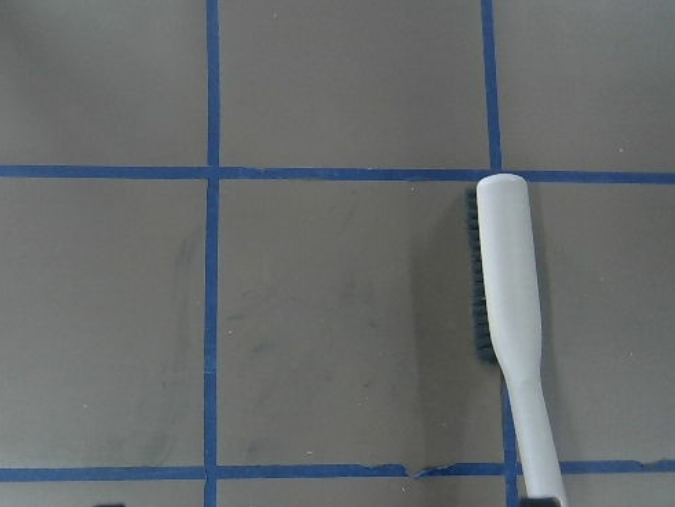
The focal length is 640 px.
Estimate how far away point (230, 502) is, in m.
0.49
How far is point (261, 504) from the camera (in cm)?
49.7
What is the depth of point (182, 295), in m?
0.51
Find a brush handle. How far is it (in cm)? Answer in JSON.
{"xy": [503, 194], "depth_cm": 47.9}
